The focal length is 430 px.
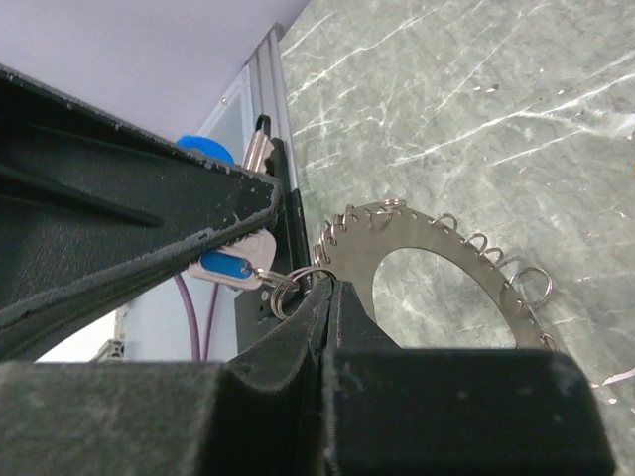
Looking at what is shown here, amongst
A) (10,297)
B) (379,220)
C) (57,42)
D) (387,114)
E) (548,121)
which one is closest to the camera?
(10,297)

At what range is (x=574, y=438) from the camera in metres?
0.028

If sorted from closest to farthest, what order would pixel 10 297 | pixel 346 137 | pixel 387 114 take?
pixel 10 297 < pixel 387 114 < pixel 346 137

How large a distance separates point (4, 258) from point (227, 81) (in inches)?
23.75

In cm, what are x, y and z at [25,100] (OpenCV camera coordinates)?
(-7.2, -3.4, 11.1)

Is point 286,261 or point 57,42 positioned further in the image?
point 57,42

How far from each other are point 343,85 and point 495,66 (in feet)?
0.579

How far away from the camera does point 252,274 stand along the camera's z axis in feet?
0.420

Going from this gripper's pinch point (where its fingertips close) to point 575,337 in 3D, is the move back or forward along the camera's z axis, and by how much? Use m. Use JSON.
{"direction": "forward", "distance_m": 0.057}

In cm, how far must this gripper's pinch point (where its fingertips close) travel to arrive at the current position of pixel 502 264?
14.3

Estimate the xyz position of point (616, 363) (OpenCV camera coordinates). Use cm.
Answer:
(14.0, 5.9, 19.0)

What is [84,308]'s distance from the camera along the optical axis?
110 mm

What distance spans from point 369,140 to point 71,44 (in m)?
0.441

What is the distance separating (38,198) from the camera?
11.1cm

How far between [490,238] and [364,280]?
12.5 cm

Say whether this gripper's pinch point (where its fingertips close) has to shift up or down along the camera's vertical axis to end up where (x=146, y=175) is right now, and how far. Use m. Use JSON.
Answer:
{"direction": "up", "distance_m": 0.035}

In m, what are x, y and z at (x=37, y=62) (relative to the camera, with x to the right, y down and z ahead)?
(-0.364, -0.228, 0.587)

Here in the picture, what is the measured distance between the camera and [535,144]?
0.248 metres

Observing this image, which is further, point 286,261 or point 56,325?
point 286,261

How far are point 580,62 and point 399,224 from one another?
170 mm

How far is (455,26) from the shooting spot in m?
0.325

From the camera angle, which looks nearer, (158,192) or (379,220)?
(158,192)

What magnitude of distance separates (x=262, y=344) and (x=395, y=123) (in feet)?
0.976

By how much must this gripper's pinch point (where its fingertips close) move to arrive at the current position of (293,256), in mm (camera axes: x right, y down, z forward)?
(-29, -1, 263)

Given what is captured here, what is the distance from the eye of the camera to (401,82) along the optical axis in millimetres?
359

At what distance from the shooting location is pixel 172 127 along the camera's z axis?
71.5 cm

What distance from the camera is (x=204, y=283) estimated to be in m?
0.566
